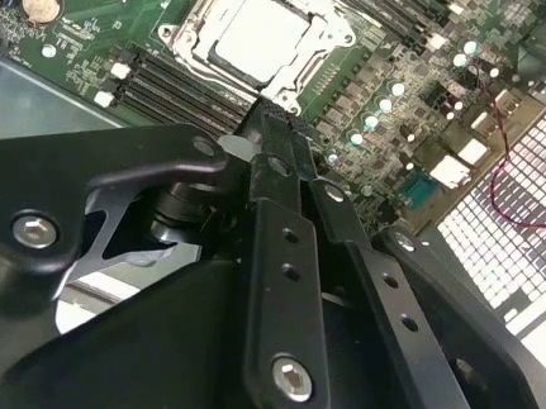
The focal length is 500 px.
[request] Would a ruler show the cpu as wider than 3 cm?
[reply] Yes.
